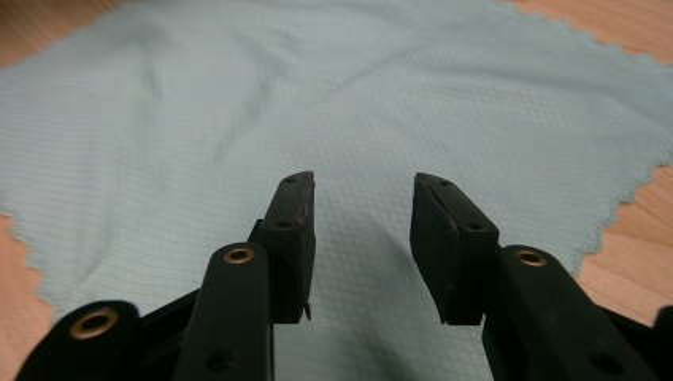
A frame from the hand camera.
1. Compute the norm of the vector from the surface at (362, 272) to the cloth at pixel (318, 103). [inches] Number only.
3.0
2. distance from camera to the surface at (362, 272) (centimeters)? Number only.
11.3
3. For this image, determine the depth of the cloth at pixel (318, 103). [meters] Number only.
0.151
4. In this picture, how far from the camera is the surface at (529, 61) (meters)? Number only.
0.166
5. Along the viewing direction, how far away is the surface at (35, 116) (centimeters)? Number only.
14.8
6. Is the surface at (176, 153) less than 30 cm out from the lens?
Yep.
